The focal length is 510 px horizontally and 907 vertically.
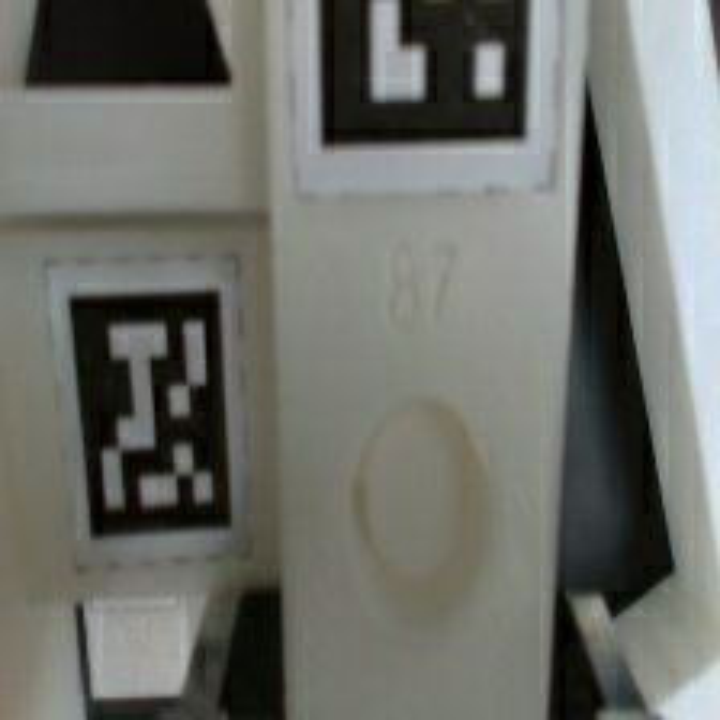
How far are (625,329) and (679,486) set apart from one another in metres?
0.035

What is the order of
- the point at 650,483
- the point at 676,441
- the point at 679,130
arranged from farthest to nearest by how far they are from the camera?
1. the point at 650,483
2. the point at 676,441
3. the point at 679,130

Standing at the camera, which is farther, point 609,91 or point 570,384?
point 570,384

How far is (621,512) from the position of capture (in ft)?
0.626

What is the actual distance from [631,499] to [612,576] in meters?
0.018

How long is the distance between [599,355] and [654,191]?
45mm

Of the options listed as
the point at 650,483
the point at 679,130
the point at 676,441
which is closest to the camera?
the point at 679,130

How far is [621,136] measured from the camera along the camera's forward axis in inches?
6.04

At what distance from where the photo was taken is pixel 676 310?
5.85 inches

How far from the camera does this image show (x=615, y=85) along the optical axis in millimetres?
150

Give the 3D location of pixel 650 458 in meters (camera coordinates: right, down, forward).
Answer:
(0.105, 0.022, 0.188)

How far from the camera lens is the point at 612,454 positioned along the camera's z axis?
0.187 m

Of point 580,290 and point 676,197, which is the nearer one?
point 676,197

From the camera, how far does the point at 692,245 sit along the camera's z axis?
0.145 meters

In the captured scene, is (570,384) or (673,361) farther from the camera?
(570,384)

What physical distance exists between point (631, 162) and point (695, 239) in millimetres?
21

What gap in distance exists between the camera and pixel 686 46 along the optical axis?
0.447 feet

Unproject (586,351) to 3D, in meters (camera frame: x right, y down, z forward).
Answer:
(0.078, 0.000, 0.180)

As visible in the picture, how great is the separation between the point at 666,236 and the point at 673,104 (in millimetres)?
20

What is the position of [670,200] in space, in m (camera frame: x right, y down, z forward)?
(0.085, -0.024, 0.143)

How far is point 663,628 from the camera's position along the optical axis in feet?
0.606

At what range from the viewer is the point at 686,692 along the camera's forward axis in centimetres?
16.9
